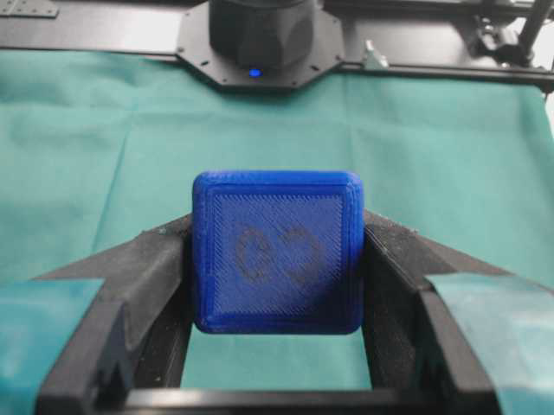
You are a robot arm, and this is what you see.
How far from the camera would you say the blue block at (278, 245) is?
Answer: about 138 millimeters
Ignore everything else; how wide is the blue block at (278, 245)?
Answer: about 42 millimeters
